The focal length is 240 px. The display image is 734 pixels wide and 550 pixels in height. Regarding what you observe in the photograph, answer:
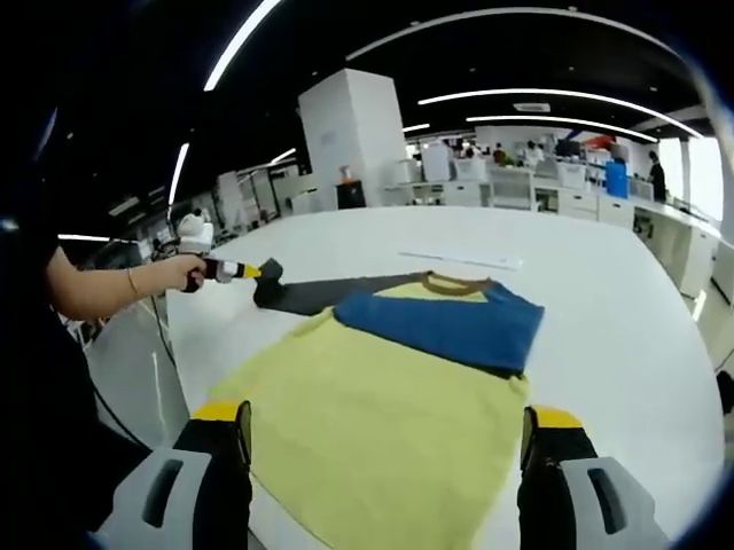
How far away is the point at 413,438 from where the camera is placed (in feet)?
0.642

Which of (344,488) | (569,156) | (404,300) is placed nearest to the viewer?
(344,488)

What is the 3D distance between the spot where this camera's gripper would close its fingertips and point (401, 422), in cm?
11.1

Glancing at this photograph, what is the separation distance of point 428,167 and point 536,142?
426.3 centimetres

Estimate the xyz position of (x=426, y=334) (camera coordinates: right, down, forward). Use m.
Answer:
(0.060, 0.053, 0.314)

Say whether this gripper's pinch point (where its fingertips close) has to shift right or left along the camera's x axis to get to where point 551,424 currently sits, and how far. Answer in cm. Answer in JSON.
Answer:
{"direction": "right", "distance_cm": 5.9}

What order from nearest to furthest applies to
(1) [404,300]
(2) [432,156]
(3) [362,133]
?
(1) [404,300] < (2) [432,156] < (3) [362,133]

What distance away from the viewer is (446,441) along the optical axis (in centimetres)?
18.5

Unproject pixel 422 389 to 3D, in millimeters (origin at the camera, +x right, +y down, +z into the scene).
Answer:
(45, 102, 244)

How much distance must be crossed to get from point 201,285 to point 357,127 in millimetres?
2909

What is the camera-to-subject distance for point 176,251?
31.6cm

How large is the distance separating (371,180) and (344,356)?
9.417 feet

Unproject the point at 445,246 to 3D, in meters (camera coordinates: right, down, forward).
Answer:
(0.166, -0.119, 0.600)

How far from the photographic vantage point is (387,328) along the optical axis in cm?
33.8

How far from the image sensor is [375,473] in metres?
0.171

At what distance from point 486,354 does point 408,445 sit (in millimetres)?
137

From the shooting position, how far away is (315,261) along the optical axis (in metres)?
0.676

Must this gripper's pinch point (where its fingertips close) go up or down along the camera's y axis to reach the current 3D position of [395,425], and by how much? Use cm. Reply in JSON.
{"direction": "down", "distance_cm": 7.3}

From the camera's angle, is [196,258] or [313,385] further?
[196,258]

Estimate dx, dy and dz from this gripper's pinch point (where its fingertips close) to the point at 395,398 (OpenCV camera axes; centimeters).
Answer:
(0.4, 5.5, 11.3)

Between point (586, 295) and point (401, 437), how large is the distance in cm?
37.6

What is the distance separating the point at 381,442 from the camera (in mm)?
198

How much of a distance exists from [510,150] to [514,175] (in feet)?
13.538

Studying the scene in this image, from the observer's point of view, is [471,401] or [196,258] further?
[196,258]

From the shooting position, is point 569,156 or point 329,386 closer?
point 329,386

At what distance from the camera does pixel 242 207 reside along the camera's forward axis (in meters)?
4.631

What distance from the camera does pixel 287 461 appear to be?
18.9 centimetres
